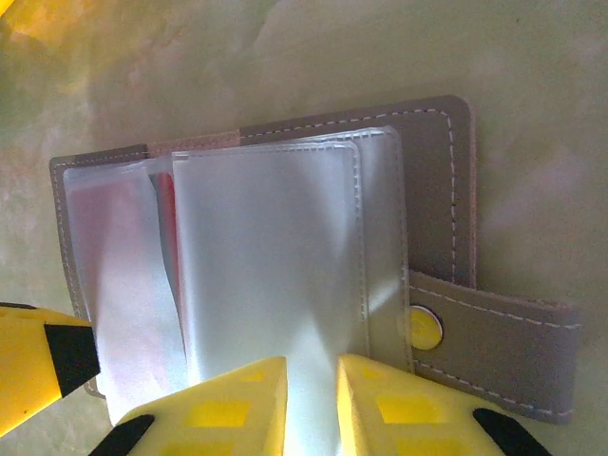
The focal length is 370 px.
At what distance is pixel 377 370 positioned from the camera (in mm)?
80

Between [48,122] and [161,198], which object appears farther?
[48,122]

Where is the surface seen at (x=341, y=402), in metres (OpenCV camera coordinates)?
(0.008, 0.040, 0.085)

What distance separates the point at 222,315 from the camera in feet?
0.353

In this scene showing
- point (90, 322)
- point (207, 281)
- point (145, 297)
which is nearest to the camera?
point (207, 281)

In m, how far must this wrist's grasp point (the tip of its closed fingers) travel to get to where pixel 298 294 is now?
0.020

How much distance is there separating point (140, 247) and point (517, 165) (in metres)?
0.117

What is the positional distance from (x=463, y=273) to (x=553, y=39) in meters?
0.048

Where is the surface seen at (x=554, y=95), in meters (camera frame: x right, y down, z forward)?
(0.046, -0.025, 0.068)

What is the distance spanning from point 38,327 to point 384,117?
0.138 m

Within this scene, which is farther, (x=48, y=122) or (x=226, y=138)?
(x=48, y=122)

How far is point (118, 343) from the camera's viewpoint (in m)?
0.145

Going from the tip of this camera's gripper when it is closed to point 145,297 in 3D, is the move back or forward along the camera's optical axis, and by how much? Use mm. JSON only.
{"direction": "forward", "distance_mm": 39}

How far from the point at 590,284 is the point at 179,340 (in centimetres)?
11.4

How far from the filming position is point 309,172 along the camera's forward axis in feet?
0.289

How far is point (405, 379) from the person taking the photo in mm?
76

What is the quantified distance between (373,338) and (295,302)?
0.021m

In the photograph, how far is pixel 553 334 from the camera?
2.71 inches

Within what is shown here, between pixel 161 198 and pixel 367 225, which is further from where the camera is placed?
pixel 161 198

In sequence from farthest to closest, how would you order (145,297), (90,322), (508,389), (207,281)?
(90,322) → (145,297) → (207,281) → (508,389)

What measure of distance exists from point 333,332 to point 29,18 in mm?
191

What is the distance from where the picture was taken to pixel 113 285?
0.142 meters

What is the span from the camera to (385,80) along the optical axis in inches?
3.31

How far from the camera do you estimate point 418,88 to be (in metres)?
0.081

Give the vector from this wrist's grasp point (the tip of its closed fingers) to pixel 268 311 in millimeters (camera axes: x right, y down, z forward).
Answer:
(-12, -14, 7)

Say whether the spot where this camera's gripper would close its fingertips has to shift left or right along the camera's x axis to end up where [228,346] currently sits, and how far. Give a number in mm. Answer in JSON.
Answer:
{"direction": "left", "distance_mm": 25}

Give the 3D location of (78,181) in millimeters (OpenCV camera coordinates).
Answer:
(-93, -19, 150)
